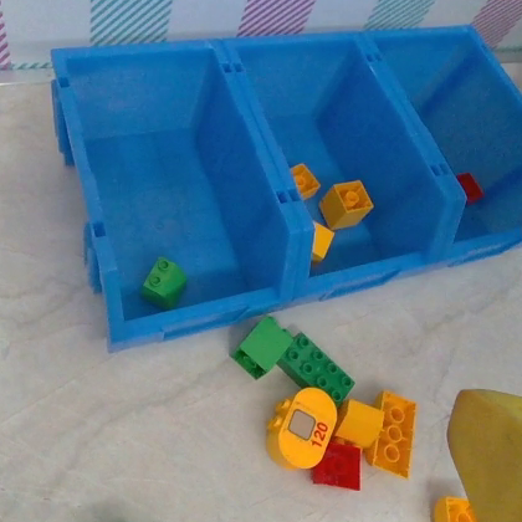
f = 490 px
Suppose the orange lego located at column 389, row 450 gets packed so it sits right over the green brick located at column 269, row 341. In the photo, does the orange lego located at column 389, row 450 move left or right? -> Left
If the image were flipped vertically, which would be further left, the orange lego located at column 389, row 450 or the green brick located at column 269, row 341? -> The green brick
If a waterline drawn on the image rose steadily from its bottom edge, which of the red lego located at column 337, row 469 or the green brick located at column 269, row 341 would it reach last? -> The green brick
